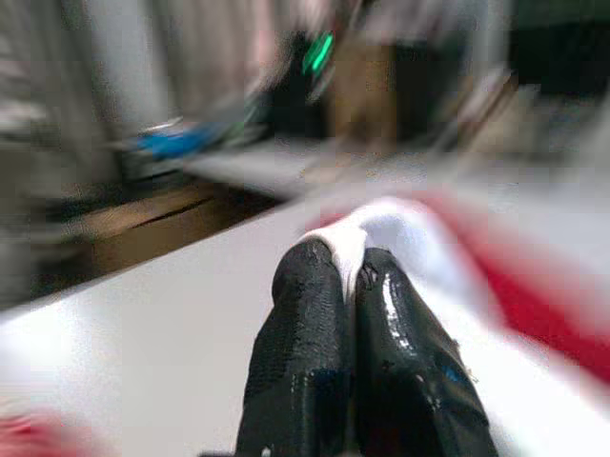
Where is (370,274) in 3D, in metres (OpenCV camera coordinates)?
(0.012, 0.009, 0.076)

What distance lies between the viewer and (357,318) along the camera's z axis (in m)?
0.07

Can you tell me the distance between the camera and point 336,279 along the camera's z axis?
75 mm

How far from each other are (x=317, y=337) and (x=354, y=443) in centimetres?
2.1

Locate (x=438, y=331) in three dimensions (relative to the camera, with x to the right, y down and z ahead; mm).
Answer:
(22, 18, 65)

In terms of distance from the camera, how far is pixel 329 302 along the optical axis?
0.07m

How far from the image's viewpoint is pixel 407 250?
11.7cm

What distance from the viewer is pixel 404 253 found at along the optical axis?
0.384ft

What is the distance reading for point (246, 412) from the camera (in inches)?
2.31

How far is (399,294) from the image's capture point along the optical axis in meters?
0.07

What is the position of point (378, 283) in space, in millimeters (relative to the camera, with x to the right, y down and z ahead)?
(13, 10, 72)

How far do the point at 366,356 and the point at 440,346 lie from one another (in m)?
0.01

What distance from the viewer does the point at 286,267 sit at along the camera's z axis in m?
0.08

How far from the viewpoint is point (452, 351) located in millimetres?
63
